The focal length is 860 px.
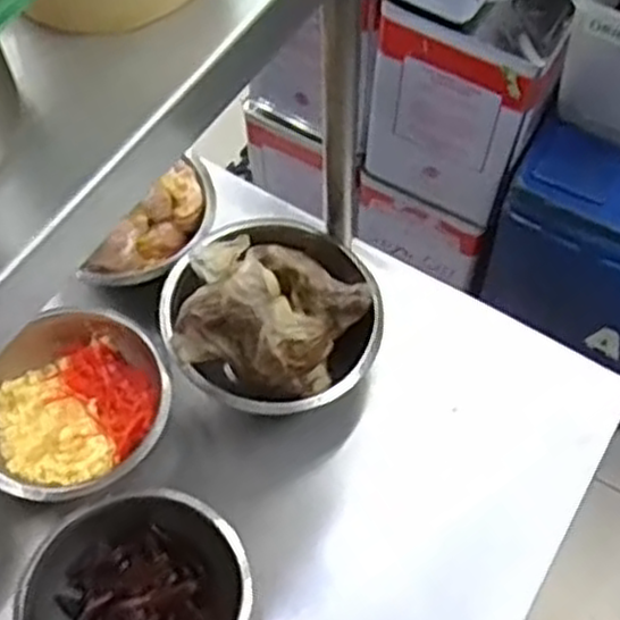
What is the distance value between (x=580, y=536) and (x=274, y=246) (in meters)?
1.11

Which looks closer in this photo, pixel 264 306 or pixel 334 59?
pixel 334 59

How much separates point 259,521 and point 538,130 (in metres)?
0.80

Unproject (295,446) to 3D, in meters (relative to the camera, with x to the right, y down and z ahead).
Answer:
(-0.011, 0.112, 0.707)

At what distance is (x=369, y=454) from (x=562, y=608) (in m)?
0.97

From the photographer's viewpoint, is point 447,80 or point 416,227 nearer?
point 447,80

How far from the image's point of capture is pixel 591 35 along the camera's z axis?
1.10 meters

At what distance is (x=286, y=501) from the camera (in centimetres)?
69.7

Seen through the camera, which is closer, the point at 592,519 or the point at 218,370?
the point at 218,370

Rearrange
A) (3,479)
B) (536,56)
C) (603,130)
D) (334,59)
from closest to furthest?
(334,59), (3,479), (536,56), (603,130)

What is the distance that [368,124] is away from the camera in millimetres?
1352

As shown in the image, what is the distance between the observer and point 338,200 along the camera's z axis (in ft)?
2.27

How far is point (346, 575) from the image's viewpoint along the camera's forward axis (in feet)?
2.21

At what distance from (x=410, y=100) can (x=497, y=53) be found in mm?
187

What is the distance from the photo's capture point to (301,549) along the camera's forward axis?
2.245 feet

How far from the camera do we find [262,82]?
4.953 feet

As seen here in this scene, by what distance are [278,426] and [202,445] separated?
63 mm

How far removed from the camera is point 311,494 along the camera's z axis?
0.70m

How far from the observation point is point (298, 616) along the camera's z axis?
0.67 meters

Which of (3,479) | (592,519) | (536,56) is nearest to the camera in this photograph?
(3,479)

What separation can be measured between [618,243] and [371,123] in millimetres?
421

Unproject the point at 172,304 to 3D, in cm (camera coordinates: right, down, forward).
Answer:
(-10.6, -0.4, 67.1)

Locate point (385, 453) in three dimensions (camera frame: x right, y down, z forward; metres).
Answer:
(0.061, 0.117, 0.698)
